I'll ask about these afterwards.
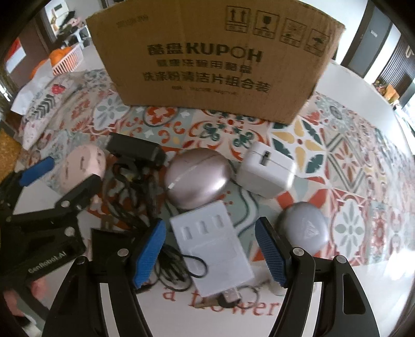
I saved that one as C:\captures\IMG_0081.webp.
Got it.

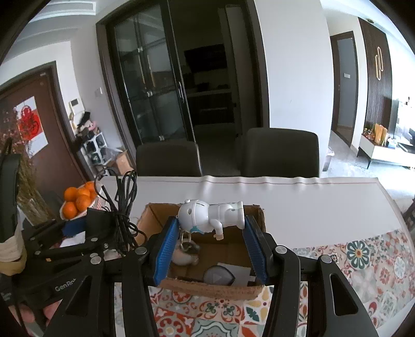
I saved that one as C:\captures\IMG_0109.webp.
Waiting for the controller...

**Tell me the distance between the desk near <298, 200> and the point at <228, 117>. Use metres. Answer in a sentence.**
The 3D distance between the desk near <298, 200> and the point at <228, 117> comes to 2.946m.

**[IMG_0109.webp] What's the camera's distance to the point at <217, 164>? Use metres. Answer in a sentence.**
From the lens, the point at <217, 164> is about 2.041m away.

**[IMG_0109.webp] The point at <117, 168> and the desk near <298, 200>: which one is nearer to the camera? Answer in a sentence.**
Of the two, the point at <117, 168> and the desk near <298, 200>, the one nearest the camera is the desk near <298, 200>.

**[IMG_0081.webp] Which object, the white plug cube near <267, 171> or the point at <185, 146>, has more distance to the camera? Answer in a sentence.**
Between the white plug cube near <267, 171> and the point at <185, 146>, the greater distance from the camera belongs to the point at <185, 146>.

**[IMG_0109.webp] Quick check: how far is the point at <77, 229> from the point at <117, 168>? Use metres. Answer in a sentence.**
The real-world distance between the point at <77, 229> and the point at <117, 168> is approximately 1.786m.

